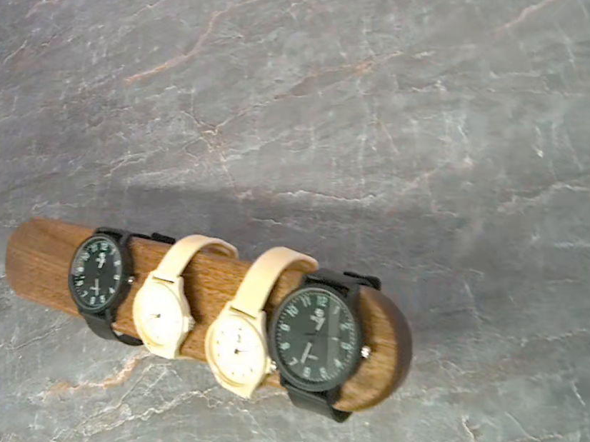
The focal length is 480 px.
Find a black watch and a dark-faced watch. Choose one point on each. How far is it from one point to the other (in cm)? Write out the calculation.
Black watch: pixel (101, 264), depth ≈ 26.1 cm
Dark-faced watch: pixel (316, 332), depth ≈ 19.8 cm
Difference in the image plane ≈ 11.1 cm
Depth difference = 26.1 - 19.8 = 6.3 cm
Straight-line distance = √(difference in the image plane² + depth difference²) = √(11.1² + 6.3²) = 12.8 cm
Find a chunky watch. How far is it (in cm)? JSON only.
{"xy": [235, 341], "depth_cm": 21.3}
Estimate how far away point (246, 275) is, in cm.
22.0
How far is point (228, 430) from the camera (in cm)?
29.3
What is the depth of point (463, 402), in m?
0.246
